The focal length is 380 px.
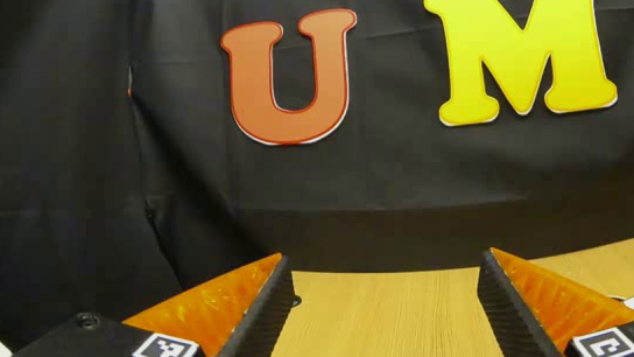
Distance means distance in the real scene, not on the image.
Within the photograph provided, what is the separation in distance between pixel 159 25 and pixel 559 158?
926mm

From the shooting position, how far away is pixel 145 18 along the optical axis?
2.491 feet

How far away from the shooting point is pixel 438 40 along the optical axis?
2.010 feet

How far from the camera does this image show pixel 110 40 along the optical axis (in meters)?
0.73

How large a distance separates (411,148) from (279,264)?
0.57 m

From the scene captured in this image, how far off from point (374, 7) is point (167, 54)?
484 mm

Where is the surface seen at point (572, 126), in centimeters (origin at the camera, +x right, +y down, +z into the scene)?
(46.5, -9.0, 56.1)

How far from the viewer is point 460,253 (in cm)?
71.1

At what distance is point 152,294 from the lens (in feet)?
2.62

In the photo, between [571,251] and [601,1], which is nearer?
[601,1]

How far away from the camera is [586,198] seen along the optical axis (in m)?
0.59

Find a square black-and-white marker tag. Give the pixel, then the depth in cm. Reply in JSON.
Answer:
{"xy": [164, 350], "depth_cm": 8.1}

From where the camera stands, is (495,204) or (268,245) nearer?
(495,204)

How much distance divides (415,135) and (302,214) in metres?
0.30

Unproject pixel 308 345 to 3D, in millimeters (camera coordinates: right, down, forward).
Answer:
(-26, 291, 518)

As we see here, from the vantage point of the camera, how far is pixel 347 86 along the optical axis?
2.286 ft

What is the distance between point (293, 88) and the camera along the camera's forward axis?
2.439ft

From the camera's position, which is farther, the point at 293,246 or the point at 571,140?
the point at 293,246
